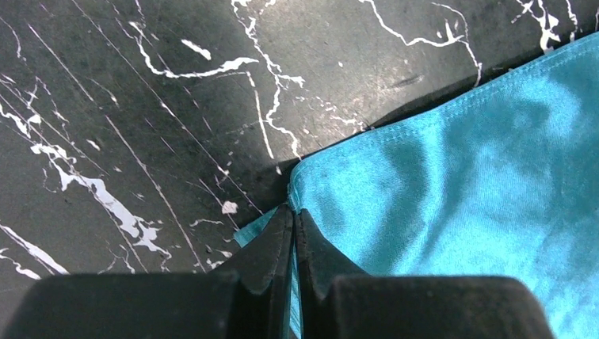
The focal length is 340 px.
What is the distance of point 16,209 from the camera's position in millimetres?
126

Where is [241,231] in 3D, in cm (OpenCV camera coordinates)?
(-2.6, 2.7, 15.1)

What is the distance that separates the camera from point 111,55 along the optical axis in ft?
0.381

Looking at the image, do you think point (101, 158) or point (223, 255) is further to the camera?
point (223, 255)

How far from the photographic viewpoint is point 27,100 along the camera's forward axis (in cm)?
11.5

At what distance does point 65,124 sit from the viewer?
0.395 ft

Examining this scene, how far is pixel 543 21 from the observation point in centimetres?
15.0

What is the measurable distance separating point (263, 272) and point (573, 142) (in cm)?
18.0

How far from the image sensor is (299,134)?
14.2 cm

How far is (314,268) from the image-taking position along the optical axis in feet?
0.265

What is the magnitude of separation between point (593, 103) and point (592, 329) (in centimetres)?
17.4

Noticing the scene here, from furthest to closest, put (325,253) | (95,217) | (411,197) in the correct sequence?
(411,197), (95,217), (325,253)

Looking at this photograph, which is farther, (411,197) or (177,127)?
(411,197)

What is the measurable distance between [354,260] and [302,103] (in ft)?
0.268

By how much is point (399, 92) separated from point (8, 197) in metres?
0.158

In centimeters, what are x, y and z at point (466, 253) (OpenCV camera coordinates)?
(9.1, 4.6, 18.5)

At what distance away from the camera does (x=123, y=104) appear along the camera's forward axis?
12.3cm

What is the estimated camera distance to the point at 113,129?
12.5cm

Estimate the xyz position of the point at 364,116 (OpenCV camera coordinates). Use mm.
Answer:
(28, -22, 146)

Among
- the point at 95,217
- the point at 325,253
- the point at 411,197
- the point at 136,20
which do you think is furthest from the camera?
the point at 411,197

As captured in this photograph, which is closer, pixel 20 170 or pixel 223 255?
pixel 20 170

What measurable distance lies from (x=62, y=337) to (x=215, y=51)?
0.362ft

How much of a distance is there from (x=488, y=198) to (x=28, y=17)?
0.205 meters
